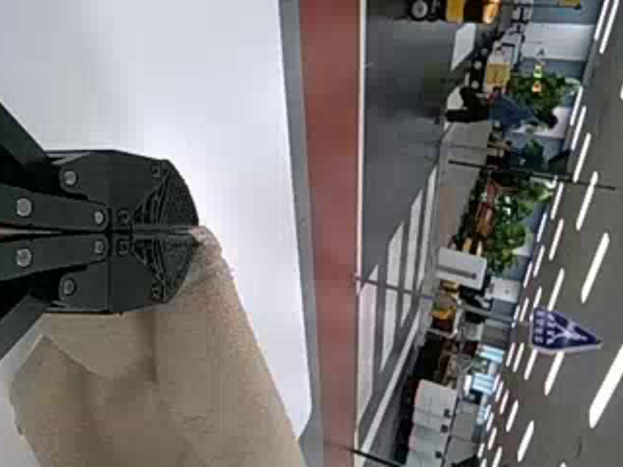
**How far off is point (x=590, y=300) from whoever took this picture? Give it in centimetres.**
627.5 centimetres

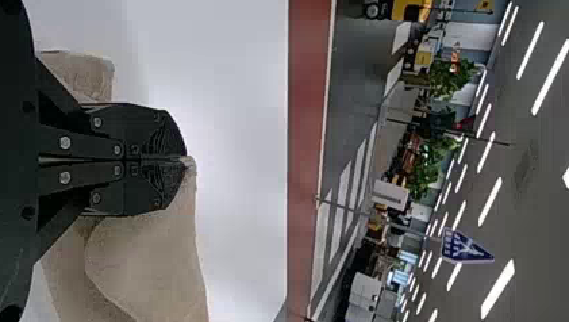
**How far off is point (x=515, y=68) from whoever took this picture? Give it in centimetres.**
753.9 centimetres

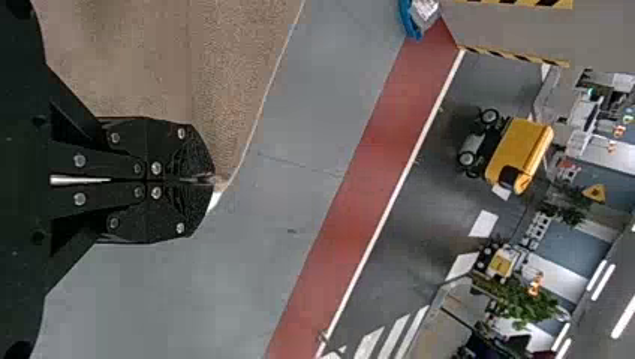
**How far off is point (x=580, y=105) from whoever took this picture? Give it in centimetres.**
647.5 centimetres

